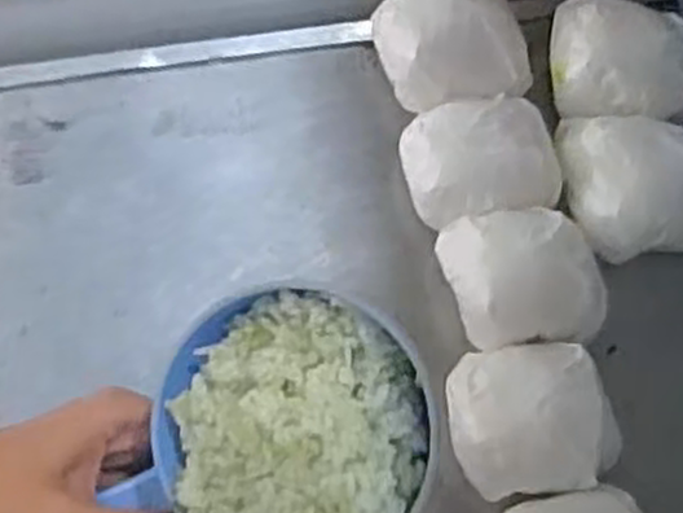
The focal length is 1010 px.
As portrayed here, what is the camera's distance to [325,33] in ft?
1.92

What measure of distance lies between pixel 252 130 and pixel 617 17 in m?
0.21

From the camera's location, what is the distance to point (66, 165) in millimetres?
552

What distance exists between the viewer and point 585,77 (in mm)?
531

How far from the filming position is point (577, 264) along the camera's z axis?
492 mm

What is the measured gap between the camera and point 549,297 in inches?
18.86

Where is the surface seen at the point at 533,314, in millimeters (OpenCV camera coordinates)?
(92, 28, 481)

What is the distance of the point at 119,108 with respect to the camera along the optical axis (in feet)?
1.84

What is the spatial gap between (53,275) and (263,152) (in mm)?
128

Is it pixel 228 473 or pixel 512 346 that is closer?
pixel 228 473

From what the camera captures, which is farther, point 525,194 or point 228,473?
point 525,194

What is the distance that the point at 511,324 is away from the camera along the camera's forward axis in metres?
0.48

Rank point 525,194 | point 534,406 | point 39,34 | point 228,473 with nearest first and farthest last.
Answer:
point 228,473 < point 534,406 < point 525,194 < point 39,34

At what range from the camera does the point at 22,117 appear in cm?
56.2

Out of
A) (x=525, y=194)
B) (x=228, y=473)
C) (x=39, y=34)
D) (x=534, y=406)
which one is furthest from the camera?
(x=39, y=34)

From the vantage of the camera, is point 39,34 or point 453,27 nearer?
point 453,27

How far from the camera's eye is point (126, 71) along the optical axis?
0.57 metres

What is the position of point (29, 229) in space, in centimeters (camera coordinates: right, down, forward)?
(-16.3, -1.4, 54.1)

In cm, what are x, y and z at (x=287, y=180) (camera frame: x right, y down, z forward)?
(-2.9, -4.2, 55.7)

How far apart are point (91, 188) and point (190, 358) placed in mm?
226

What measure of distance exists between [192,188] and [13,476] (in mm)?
206

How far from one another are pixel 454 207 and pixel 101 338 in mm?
192
